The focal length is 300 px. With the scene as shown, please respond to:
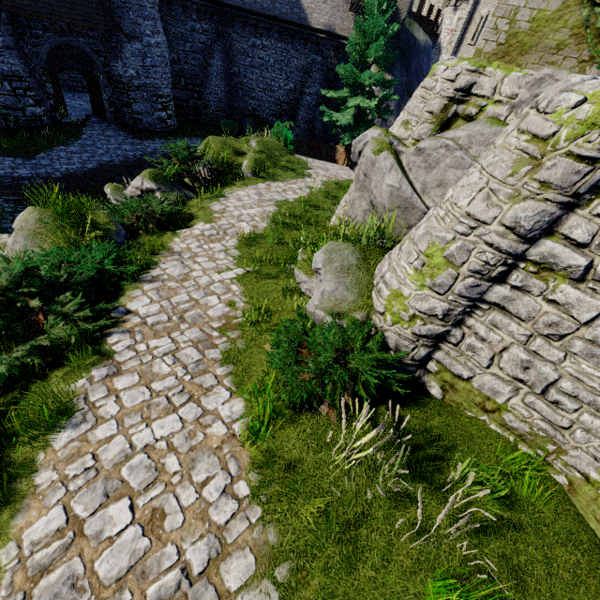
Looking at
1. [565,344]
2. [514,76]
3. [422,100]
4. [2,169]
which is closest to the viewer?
[565,344]

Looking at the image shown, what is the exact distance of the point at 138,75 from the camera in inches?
794

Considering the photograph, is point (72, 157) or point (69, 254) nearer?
point (69, 254)

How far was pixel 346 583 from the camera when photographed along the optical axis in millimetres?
2998

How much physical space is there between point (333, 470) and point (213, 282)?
463 centimetres

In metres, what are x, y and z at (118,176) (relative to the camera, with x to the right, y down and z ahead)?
(-9.36, -6.36, 15.48)

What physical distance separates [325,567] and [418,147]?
695 centimetres

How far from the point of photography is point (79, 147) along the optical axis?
17141 millimetres

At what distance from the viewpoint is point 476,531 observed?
3594mm

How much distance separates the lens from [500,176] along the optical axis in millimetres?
3865

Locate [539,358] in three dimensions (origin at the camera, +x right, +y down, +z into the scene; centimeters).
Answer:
(337, 82, 421)

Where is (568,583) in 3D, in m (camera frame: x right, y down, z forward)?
(3.05, 3.22, 3.40)

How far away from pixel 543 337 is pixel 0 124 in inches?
993

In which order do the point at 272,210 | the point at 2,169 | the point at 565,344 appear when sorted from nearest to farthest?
the point at 565,344, the point at 272,210, the point at 2,169

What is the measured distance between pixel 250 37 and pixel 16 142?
59.2 ft

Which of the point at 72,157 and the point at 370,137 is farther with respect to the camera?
the point at 72,157

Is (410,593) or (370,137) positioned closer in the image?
(410,593)

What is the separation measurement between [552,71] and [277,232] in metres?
6.97

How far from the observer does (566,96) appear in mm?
3420

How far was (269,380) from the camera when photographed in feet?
15.6

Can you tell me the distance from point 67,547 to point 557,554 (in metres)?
5.37

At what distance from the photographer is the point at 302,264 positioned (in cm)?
664

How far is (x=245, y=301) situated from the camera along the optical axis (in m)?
6.52
